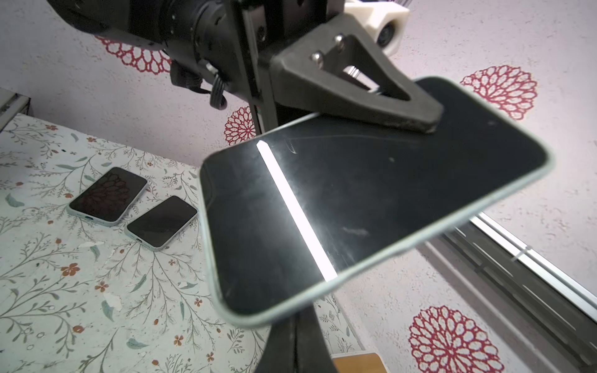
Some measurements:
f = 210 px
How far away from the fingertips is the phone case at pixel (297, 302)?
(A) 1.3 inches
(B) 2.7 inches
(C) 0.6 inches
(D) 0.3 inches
A
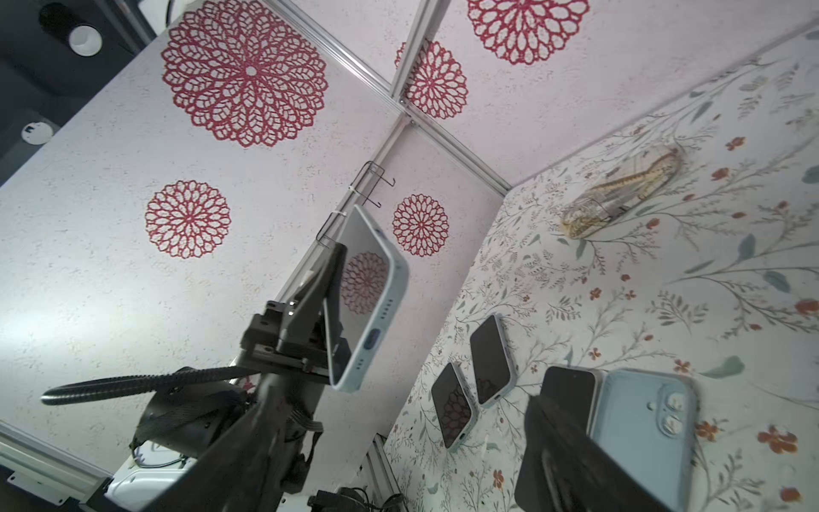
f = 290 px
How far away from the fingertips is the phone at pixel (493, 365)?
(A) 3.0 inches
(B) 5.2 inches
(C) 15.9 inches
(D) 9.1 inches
C
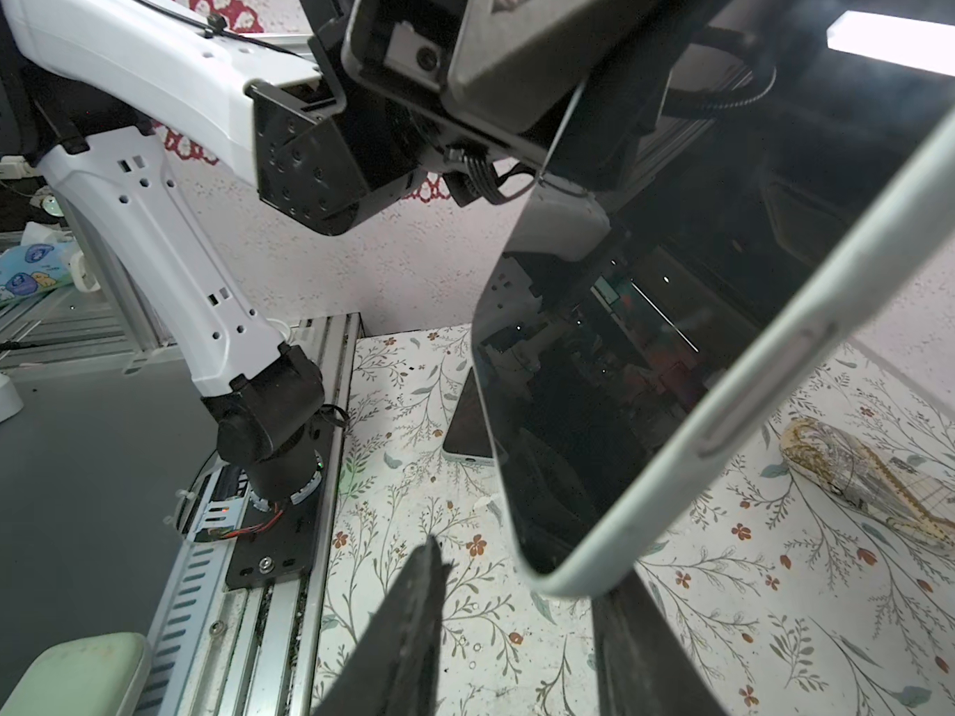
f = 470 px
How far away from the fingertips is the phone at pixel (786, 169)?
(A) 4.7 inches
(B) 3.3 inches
B
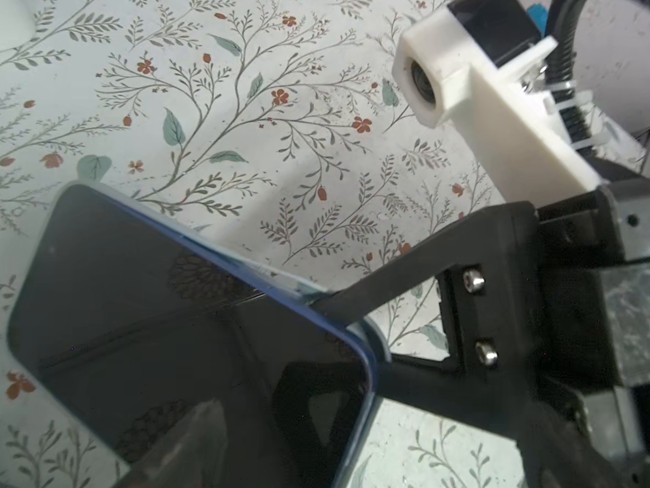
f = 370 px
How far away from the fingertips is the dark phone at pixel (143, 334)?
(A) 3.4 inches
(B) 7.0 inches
A
